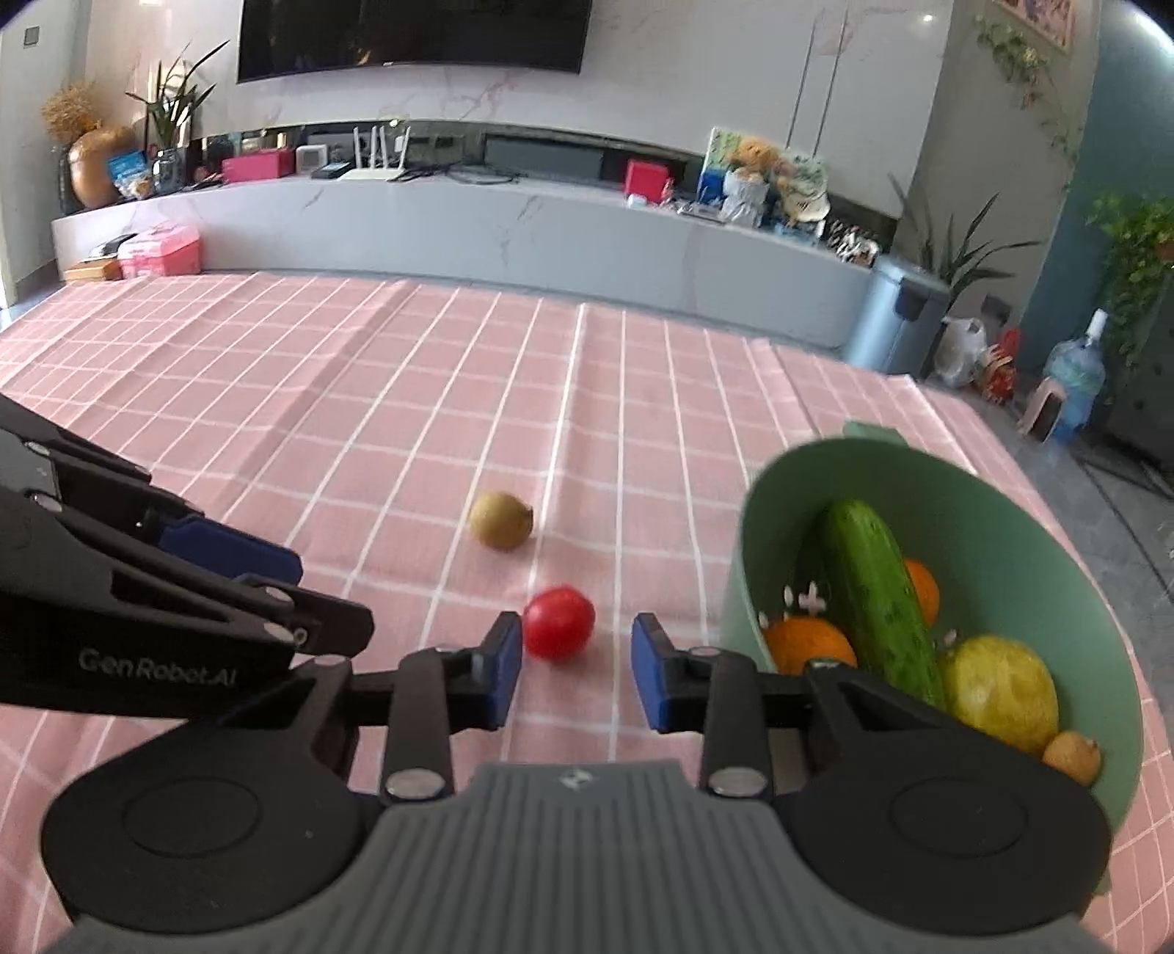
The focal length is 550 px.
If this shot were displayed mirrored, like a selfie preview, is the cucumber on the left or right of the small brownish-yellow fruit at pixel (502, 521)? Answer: Left
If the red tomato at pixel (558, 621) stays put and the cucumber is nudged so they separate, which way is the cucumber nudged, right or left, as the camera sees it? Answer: Right
